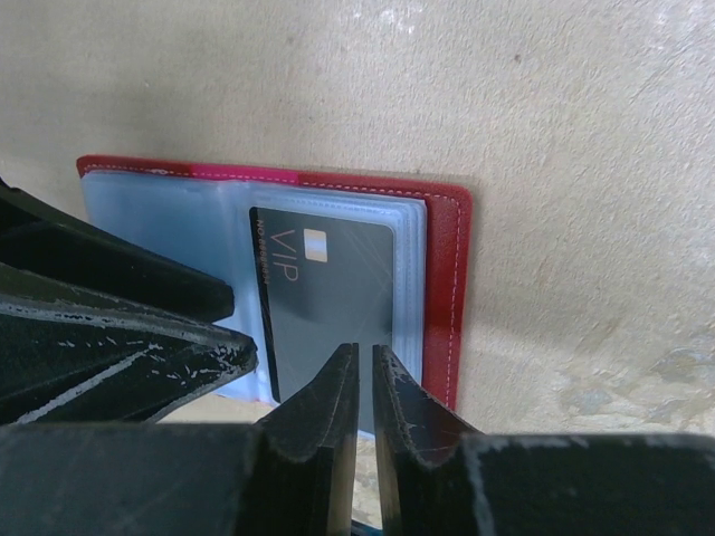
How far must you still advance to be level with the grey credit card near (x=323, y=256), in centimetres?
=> ~3 cm
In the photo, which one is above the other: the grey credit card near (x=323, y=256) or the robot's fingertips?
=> The grey credit card near (x=323, y=256)
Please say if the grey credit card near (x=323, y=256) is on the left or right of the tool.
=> Left
